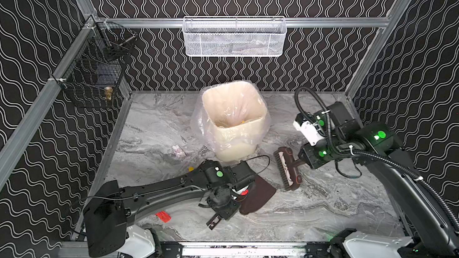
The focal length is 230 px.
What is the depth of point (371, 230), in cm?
81.7
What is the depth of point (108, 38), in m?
1.009
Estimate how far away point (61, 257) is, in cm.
77.4
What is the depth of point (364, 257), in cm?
59.8
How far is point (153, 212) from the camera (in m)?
0.468
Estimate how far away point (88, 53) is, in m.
0.944
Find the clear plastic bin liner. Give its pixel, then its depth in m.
(232, 118), 0.961 m
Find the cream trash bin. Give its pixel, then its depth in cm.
(236, 111), 95.0 cm
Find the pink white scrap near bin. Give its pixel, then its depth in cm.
(179, 151), 99.7 cm
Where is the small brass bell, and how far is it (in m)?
(108, 90), 0.829 m
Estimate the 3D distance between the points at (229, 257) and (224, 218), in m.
0.209
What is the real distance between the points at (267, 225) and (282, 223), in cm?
5.6
